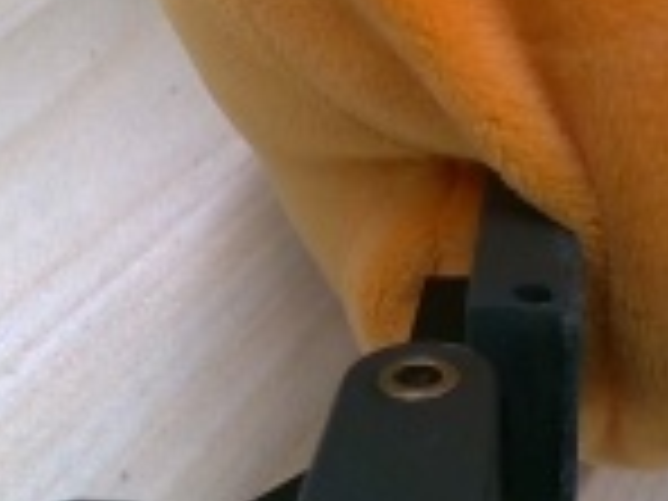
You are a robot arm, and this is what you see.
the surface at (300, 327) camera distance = 15.4 cm
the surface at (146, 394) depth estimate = 14.7 cm
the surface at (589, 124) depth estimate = 8.1 cm
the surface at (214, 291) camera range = 15.7 cm
